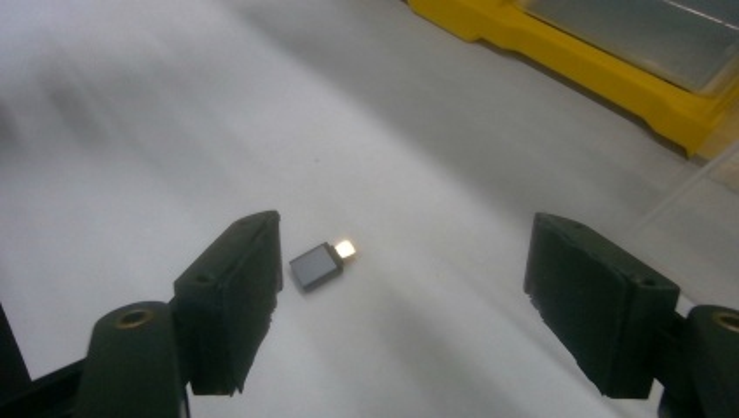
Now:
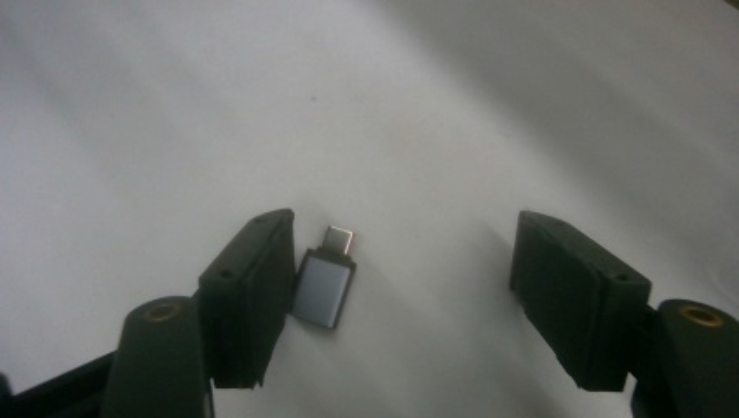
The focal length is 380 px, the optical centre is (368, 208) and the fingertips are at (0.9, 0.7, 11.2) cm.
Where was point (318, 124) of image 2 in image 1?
[319, 177]
